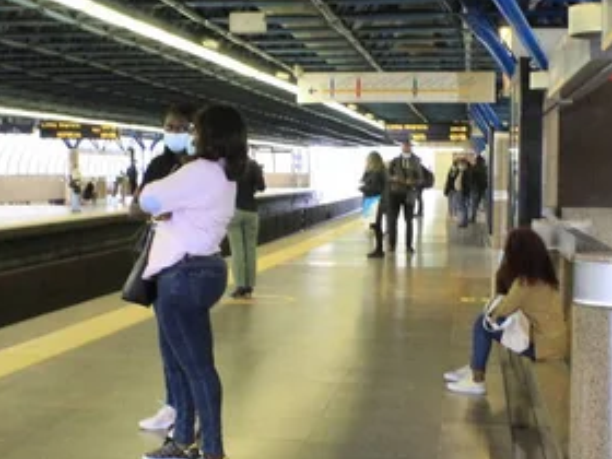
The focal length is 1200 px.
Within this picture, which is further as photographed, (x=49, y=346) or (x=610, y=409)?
(x=49, y=346)

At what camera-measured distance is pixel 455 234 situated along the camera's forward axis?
1055 inches

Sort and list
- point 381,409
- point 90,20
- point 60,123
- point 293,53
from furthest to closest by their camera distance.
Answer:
point 60,123, point 293,53, point 90,20, point 381,409

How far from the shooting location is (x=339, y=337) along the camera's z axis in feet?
32.9

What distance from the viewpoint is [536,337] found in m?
6.95

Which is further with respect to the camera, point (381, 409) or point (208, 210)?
point (381, 409)

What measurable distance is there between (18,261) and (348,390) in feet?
31.6

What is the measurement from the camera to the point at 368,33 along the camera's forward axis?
23916mm

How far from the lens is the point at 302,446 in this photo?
6.21 meters

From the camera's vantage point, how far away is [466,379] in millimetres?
7769

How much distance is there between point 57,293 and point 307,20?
7.50 meters

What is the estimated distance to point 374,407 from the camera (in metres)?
7.27

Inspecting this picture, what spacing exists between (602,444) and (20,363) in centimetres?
495

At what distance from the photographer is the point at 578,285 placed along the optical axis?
4986 mm

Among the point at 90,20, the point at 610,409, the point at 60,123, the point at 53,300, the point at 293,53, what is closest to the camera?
the point at 610,409

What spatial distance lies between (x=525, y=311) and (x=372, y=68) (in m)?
23.2

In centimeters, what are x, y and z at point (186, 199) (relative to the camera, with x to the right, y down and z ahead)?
(-52, -13, 521)

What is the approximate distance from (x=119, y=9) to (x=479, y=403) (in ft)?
32.7

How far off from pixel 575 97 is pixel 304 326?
4.16 m

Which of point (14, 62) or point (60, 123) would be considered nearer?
point (14, 62)

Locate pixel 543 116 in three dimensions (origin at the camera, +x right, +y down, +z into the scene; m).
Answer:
(3.19, -1.51, 16.20)

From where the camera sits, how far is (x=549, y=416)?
591 cm

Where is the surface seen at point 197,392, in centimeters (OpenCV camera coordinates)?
(-48, 73, 537)
